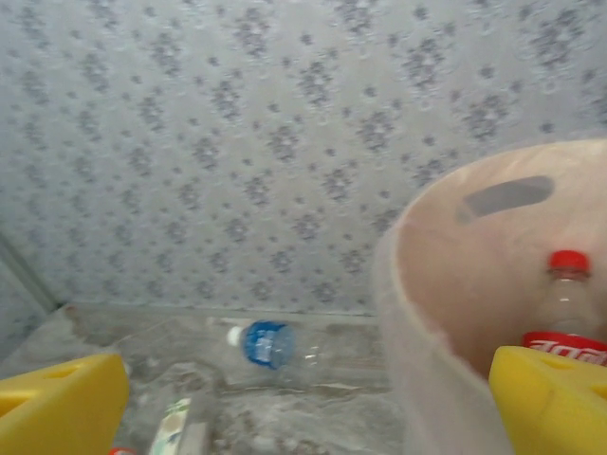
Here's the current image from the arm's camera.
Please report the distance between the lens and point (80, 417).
Close to 77 mm.

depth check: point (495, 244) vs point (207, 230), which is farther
Probably point (207, 230).

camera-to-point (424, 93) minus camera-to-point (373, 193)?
That's about -85 mm.

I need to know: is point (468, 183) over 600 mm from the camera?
Nope.

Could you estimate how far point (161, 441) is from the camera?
424 mm.

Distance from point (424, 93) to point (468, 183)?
Best guess: 138 mm.

